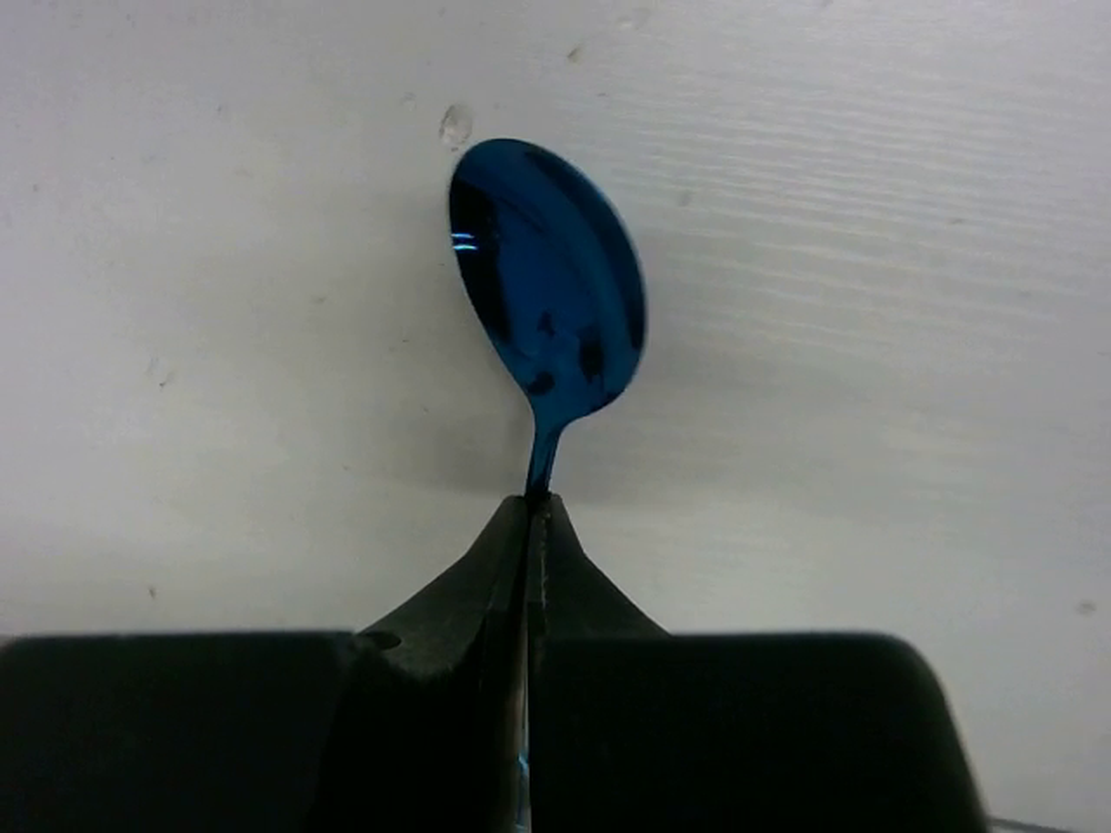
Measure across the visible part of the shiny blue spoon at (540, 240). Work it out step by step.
Actual size ≈ 5.6 cm
Endpoints: (509, 138), (594, 412)
Size in the image = √((594 - 509)² + (412 - 138)²) = 287 px
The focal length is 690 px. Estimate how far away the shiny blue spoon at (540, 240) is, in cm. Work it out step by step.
Depth = focal length × actual size / size in the image = 690 × 5.6 / 287 = 13.5 cm
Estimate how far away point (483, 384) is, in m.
0.159
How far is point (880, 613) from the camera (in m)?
0.174
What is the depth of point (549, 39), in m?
0.128
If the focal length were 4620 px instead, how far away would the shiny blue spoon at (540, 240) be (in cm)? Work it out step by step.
Depth = focal length × actual size / size in the image = 4620 × 5.6 / 287 = 90.1 cm
